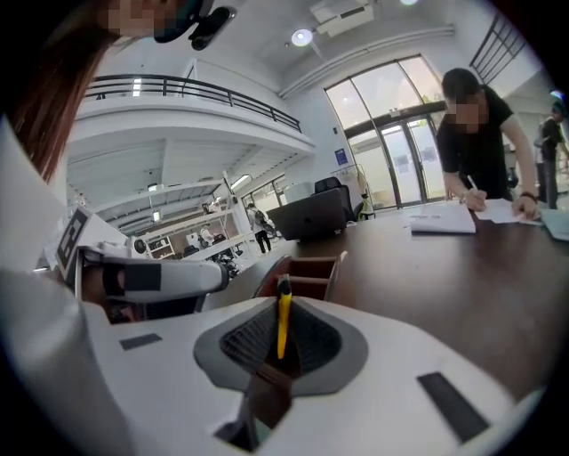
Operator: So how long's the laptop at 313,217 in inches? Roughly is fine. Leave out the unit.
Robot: 11
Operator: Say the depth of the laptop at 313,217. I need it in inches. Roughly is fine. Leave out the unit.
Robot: 21
